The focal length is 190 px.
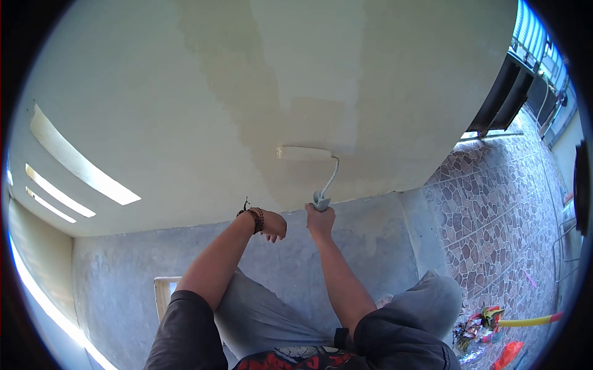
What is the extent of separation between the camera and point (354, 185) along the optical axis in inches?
23.37

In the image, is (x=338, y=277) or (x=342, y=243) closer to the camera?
(x=338, y=277)

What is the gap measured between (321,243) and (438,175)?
0.74 metres

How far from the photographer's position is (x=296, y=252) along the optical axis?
64.7 centimetres

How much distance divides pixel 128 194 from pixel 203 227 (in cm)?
35.2

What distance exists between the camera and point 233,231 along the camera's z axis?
32.7cm

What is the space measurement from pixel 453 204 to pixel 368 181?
1.712ft

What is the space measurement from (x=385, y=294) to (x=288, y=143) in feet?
1.90

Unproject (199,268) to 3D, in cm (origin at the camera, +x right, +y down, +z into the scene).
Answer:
(-15.7, 12.9, 25.3)

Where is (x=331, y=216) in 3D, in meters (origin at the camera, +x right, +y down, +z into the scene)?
(0.083, 0.072, 0.469)

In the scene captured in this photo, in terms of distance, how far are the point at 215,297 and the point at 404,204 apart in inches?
28.63

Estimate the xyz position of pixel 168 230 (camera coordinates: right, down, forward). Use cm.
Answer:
(-60.6, 20.1, 72.0)

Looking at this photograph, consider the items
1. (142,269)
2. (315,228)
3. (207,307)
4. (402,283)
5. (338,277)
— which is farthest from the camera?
(142,269)

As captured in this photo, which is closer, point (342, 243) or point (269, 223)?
point (269, 223)

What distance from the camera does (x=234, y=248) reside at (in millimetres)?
319

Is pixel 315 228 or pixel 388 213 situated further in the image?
pixel 388 213

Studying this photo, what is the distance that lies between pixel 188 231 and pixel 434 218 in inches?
41.82

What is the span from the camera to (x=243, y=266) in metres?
0.66

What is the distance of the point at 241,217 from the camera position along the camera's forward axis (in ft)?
1.16

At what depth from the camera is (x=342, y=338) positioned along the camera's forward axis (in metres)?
0.27

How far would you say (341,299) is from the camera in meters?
0.34

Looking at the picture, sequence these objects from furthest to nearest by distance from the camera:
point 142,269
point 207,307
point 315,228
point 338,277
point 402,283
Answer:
point 142,269
point 402,283
point 315,228
point 338,277
point 207,307

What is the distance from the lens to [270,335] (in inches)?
10.69
